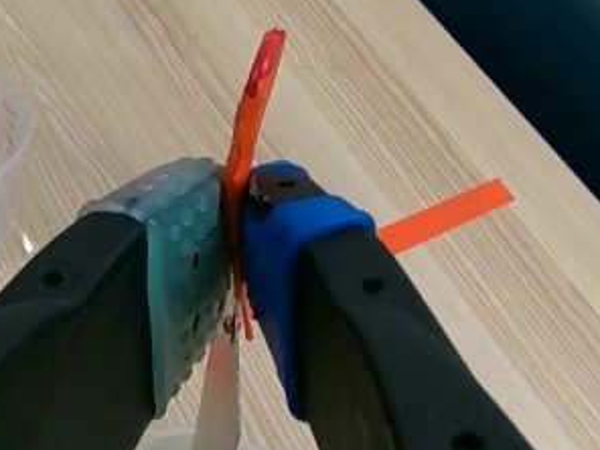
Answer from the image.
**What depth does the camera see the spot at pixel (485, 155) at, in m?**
about 0.554 m

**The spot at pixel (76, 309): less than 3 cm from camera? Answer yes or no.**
no

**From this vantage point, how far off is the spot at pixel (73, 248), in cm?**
about 9.6 cm

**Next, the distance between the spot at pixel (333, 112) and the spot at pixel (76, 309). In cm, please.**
about 46.4 cm

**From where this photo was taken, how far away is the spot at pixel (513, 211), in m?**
about 0.531 m

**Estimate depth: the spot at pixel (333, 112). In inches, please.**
about 21.2 in

